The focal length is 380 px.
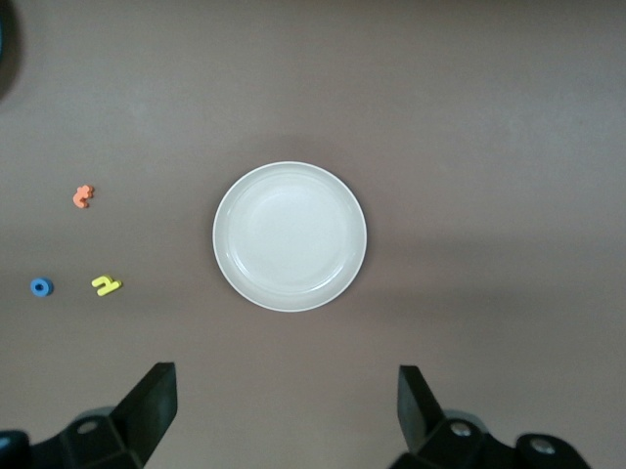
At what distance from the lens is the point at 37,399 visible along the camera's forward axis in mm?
553

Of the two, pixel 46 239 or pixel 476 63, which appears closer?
pixel 476 63

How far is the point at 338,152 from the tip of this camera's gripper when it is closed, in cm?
37.1

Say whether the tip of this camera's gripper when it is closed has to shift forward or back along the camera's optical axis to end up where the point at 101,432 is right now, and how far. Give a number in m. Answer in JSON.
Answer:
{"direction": "back", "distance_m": 0.060}

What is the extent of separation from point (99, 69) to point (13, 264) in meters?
0.291

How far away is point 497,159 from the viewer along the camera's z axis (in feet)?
1.626

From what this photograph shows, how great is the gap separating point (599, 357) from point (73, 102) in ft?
2.635

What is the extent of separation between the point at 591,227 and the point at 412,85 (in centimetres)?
31.3

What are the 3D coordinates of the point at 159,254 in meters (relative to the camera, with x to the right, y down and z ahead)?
(-0.212, 0.025, 0.515)

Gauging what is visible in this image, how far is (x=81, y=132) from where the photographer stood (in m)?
0.485

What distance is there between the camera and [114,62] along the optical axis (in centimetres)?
47.1

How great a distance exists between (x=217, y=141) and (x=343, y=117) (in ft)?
0.543

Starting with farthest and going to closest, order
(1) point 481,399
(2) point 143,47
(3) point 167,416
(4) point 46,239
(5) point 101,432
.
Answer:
(1) point 481,399
(4) point 46,239
(2) point 143,47
(3) point 167,416
(5) point 101,432

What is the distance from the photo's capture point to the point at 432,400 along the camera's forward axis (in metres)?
0.121

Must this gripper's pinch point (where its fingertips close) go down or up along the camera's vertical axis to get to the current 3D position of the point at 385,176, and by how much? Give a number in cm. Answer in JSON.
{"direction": "up", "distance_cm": 13.8}

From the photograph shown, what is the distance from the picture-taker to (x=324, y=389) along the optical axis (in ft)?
1.810

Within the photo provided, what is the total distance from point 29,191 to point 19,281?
0.422 feet

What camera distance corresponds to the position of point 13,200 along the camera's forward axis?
0.500 metres

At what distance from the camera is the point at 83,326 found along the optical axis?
0.533 metres

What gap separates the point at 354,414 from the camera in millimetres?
559

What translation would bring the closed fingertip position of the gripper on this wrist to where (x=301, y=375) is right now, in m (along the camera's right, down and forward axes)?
(-0.009, 0.143, 0.384)

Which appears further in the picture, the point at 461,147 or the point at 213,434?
the point at 213,434

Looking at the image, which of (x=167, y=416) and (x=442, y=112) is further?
(x=442, y=112)

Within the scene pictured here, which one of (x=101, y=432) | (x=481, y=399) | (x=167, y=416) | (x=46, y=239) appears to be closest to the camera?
(x=101, y=432)

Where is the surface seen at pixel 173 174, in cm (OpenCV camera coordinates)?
(-18.6, -8.1, 49.6)

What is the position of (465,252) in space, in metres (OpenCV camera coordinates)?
(0.205, 0.023, 0.517)

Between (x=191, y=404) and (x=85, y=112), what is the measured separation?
1.406ft
